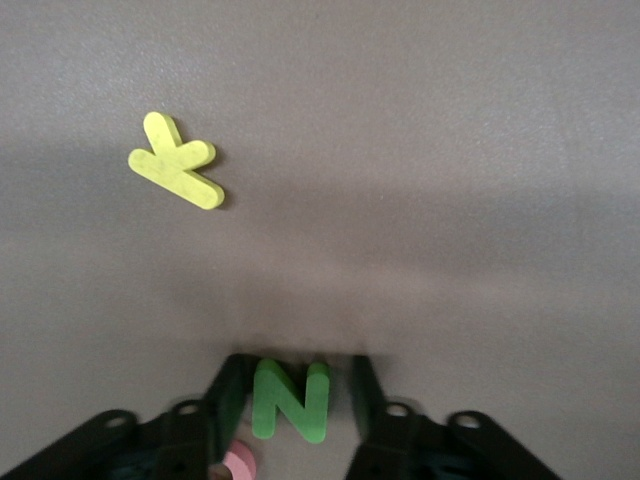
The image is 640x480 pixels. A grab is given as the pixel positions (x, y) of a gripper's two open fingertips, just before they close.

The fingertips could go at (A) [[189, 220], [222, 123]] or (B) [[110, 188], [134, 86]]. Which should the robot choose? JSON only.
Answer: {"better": "A", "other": "slips"}

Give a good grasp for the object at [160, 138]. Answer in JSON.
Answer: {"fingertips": [[165, 217], [215, 103]]}

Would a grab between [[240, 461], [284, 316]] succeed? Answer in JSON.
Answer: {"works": false, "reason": "blocked"}

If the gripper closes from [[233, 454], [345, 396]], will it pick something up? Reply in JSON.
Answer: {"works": false, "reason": "slips"}

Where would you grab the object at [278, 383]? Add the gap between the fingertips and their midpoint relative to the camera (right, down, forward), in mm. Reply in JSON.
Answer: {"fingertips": [[222, 392], [363, 395]], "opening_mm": 57, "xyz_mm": [-12, 60, 154]}

